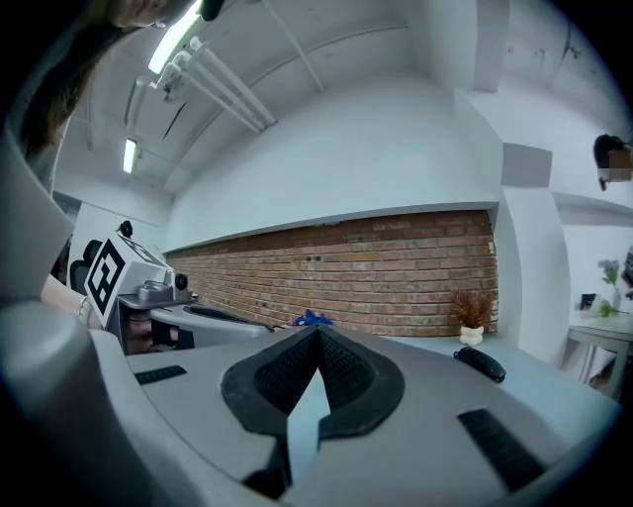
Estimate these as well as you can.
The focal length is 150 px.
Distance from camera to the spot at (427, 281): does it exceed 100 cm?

no

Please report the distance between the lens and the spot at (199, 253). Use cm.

182.7 cm

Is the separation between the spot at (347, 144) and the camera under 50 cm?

no

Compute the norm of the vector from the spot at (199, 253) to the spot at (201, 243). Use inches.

13.1 in

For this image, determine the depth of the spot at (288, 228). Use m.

1.066 m

